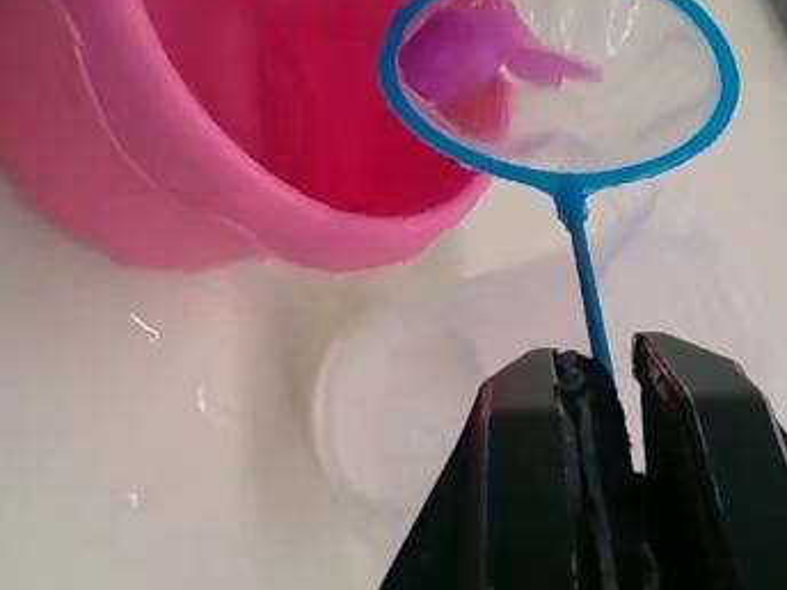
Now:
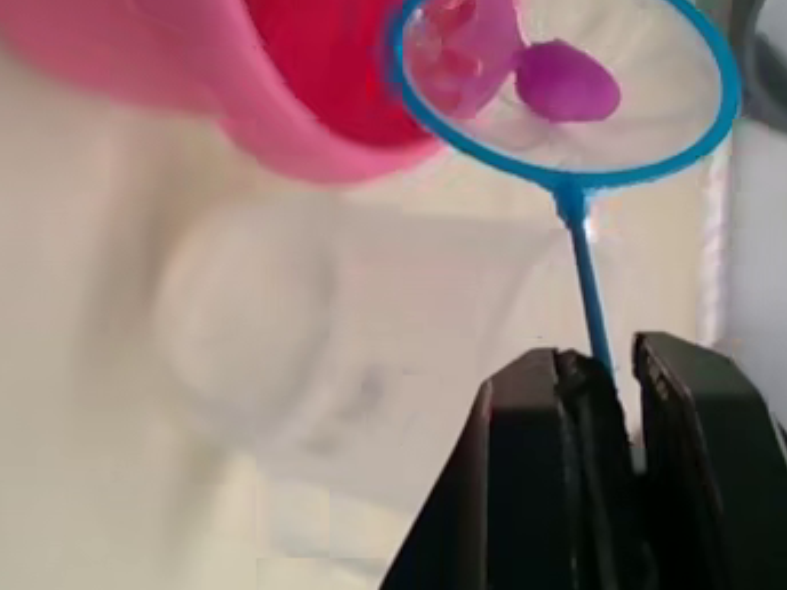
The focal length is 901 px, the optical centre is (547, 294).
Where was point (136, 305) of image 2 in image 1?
[292, 437]
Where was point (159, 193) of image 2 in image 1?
[279, 330]
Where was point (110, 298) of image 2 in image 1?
[267, 438]
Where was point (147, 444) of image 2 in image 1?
[344, 564]
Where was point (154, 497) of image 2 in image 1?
out of view
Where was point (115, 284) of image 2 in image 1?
[267, 424]
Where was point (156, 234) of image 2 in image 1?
[290, 367]
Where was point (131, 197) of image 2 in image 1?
[256, 342]
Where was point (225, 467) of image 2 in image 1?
hidden
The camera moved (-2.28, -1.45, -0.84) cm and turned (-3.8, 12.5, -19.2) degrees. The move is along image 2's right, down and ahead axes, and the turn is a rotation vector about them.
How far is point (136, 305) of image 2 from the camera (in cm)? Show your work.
Same point in image 1: (292, 437)
Lens distortion: small
With the camera's turn undone = (292, 437) rotated by (3.8, -12.5, 19.2) degrees = (40, 253)
Disparity in x = 40 − 136 = -96 px
Pixels from centre = 40 − 547 = -507 px
Depth = (focal length × move right − pixels from centre × move ahead) / disparity = (901 × (-2.28) − (-507) × (-0.84)) / (-96) = (-2054.28 − 425.88) / (-96) = -2480.16 / (-96) = 25.8 cm
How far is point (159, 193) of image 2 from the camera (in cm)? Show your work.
Same point in image 1: (279, 330)
Lens distortion: small
With the camera's turn undone = (279, 330) rotated by (3.8, -12.5, 19.2) degrees = (63, 138)
Disparity in x = 63 − 159 = -96 px
Pixels from centre = 63 − 547 = -484 px
Depth = (focal length × move right − pixels from centre × move ahead) / disparity = (901 × (-2.28) − (-484) × (-0.84)) / (-96) = (-2054.28 − 406.56) / (-96) = -2460.84 / (-96) = 25.6 cm
